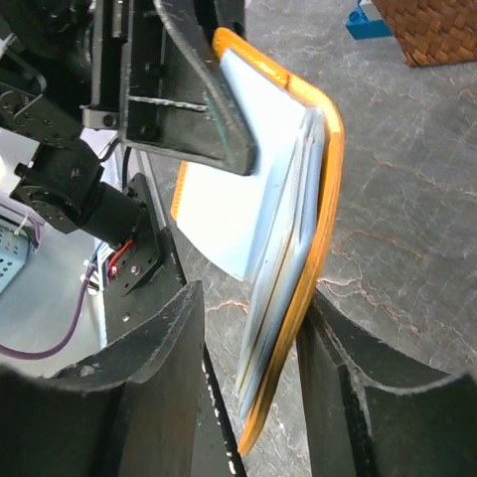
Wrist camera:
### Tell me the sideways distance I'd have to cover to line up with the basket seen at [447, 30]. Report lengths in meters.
Right 0.132 m

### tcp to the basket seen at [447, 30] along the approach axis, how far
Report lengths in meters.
0.210 m

